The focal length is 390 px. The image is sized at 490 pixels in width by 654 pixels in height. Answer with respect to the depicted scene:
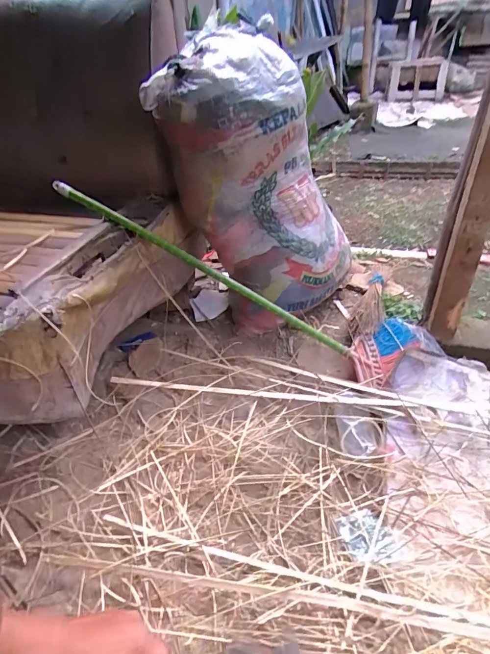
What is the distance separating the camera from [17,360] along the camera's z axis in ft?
2.106

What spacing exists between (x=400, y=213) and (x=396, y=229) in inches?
6.35

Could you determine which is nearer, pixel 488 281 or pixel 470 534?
pixel 470 534

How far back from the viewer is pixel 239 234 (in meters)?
0.963

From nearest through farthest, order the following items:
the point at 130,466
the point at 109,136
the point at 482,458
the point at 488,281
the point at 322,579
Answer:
the point at 322,579 < the point at 130,466 < the point at 482,458 < the point at 109,136 < the point at 488,281

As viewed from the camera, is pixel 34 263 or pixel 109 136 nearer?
pixel 34 263

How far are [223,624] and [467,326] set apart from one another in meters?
0.920

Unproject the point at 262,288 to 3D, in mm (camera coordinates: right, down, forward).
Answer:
(46, -101, 1017)

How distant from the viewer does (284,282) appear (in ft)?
3.347

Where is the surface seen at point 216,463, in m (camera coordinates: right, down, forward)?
(-0.056, 0.265, 0.753)

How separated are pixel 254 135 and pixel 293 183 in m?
0.202

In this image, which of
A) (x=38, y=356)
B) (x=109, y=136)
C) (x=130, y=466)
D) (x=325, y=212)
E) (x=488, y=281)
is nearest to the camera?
(x=38, y=356)

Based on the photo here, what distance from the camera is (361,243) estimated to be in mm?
2039

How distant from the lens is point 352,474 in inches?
30.14

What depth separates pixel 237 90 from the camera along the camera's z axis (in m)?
0.748

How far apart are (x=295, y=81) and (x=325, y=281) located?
483mm

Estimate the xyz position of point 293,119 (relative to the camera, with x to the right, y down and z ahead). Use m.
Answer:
(0.111, -0.474, 0.887)

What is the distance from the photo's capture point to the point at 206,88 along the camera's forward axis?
71.5 centimetres

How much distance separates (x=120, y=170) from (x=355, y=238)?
141.2 centimetres

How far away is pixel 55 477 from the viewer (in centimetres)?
74.1

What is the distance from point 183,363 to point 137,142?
531mm

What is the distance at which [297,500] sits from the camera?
70.4cm

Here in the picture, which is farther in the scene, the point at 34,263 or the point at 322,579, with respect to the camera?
the point at 34,263
